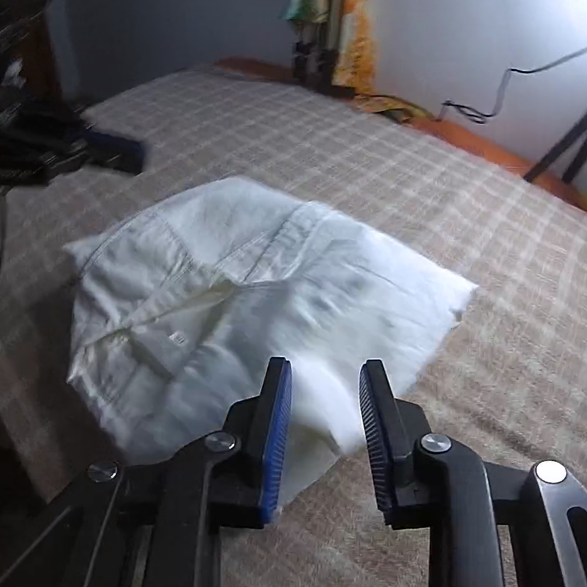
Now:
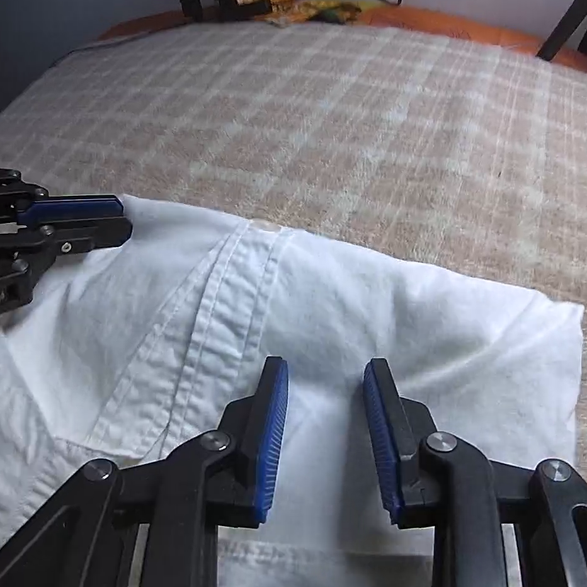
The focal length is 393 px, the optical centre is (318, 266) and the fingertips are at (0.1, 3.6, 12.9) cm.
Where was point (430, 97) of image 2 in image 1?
[435, 187]
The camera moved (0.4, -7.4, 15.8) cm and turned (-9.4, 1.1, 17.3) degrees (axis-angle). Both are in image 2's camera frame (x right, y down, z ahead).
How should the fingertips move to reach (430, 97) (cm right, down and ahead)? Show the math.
Match in image 1: (435, 187)
Lens distortion: too large to triangulate
Depth by eye ~ 24.3 cm
Right of the camera ~ 7.6 cm
Down from the camera ~ -11.5 cm
Offset = (right, down, depth) - fingertips = (7.6, -11.5, 24.3) - (0.1, 3.6, 12.9) = (7.5, -15.1, 11.4) cm
Between the fingers? no
